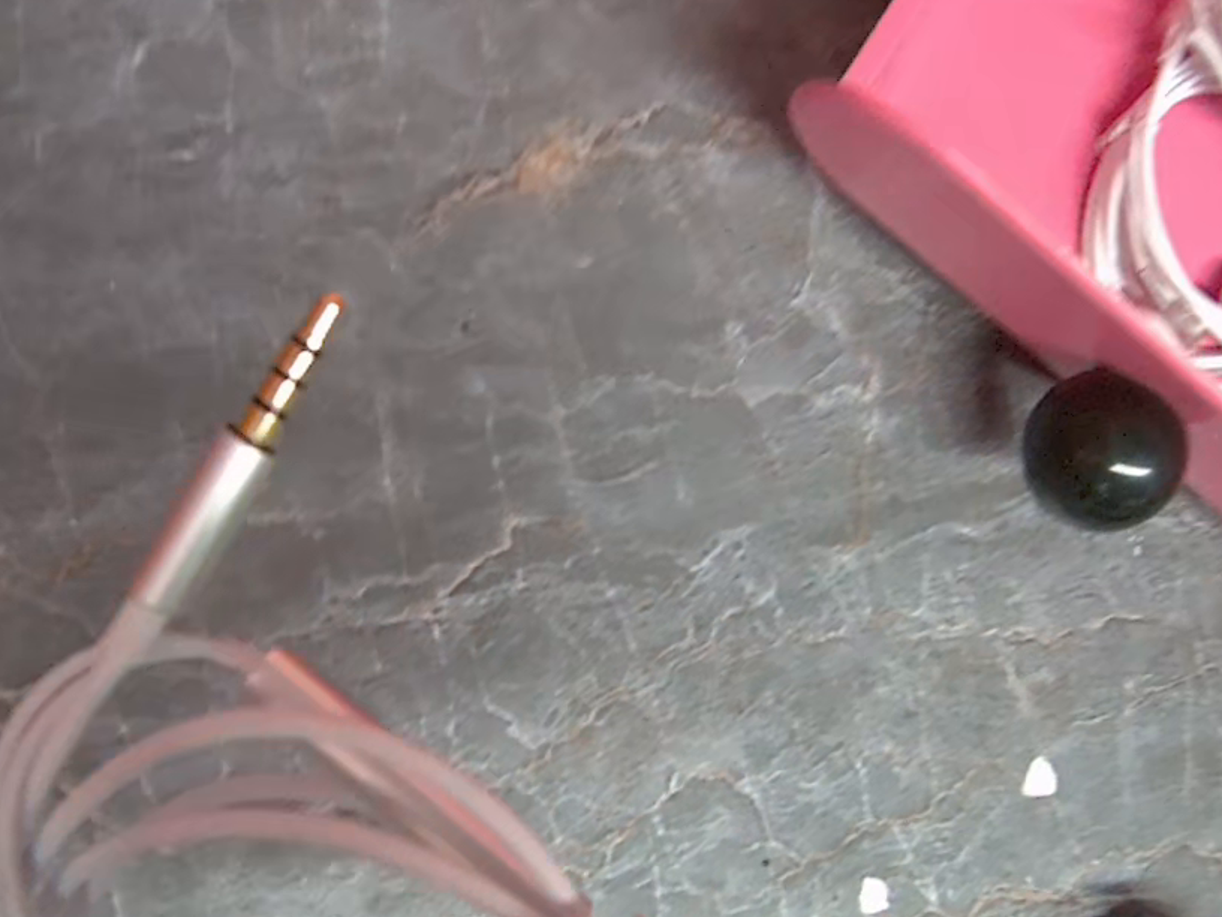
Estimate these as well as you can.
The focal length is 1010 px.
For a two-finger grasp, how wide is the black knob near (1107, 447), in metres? 0.030 metres
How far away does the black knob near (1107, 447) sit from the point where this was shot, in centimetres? 19.3 centimetres
